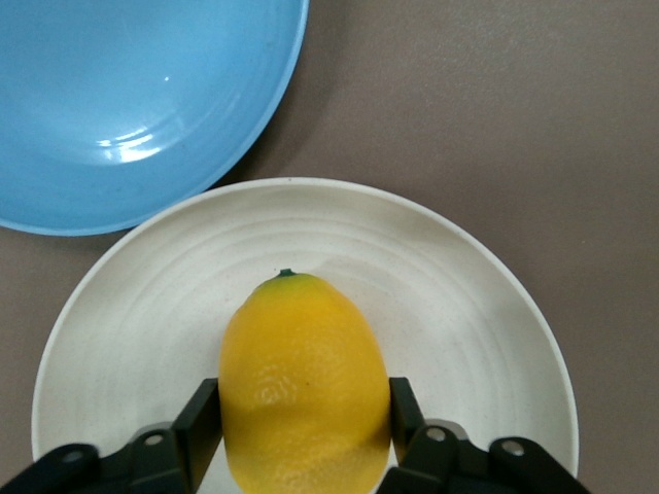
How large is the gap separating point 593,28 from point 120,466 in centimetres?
23.0

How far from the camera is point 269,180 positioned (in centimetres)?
14.3

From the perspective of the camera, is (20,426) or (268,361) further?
(20,426)

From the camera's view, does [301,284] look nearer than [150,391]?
Yes

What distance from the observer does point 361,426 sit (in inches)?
4.96

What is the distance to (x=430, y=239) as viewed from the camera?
15.1 centimetres

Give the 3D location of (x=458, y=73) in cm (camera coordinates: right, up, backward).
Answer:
(5.4, 7.4, -16.8)

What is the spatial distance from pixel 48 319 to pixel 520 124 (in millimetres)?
234

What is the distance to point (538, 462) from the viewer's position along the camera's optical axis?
9.7cm

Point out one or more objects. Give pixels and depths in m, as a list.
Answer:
- plate [464, 300]: 0.158 m
- lemon [303, 371]: 0.124 m

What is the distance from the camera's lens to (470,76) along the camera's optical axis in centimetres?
16.8

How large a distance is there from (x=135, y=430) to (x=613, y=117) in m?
0.245

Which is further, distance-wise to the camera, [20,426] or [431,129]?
[20,426]

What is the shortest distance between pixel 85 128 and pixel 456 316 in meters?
0.178

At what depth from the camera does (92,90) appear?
0.563 ft

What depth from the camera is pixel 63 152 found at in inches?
6.77

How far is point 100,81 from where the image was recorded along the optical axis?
0.561 feet

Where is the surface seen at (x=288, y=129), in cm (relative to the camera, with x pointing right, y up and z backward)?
(-1.9, 5.1, -17.1)
